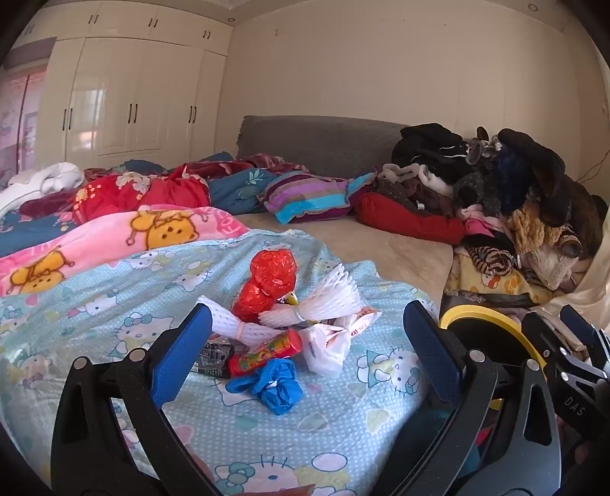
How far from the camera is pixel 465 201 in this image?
846 millimetres

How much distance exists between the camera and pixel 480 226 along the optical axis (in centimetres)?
81.9

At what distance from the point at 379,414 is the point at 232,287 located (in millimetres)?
327

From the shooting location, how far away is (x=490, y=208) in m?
0.748

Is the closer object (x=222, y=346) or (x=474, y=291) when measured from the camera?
(x=222, y=346)

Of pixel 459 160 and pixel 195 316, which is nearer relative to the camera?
pixel 195 316

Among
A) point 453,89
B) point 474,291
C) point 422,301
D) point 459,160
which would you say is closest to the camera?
point 422,301

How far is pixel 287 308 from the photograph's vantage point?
0.943ft

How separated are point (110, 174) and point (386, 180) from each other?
1.178 metres

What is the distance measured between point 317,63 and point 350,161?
113.6 centimetres

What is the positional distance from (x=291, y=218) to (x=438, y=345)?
2.484ft

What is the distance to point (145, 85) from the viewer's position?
1.669 meters

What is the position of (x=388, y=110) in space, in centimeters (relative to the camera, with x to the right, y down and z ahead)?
(66.3, -105.3, 156.8)

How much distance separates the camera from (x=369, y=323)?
344mm

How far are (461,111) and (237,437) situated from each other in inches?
79.38

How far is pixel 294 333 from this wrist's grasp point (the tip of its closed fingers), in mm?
135

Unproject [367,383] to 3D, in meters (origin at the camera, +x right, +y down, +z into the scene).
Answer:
(0.082, 0.182, 0.258)

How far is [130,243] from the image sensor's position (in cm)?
45.9

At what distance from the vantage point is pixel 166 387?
0.198ft

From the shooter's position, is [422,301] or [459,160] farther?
[459,160]

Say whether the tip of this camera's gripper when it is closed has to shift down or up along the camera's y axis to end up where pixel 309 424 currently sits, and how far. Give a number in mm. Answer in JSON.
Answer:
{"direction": "down", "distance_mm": 161}

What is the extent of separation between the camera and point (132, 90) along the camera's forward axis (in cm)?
158.6

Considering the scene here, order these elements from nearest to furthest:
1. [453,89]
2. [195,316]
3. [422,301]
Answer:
[195,316]
[422,301]
[453,89]

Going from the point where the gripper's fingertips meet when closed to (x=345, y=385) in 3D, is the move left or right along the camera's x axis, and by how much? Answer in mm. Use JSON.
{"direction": "right", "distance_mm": 51}

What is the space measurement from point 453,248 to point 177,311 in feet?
3.652

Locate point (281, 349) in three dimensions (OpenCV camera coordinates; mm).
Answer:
(-25, 112, 231)

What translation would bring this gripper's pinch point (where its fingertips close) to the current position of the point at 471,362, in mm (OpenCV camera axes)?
(58, 7, -72)
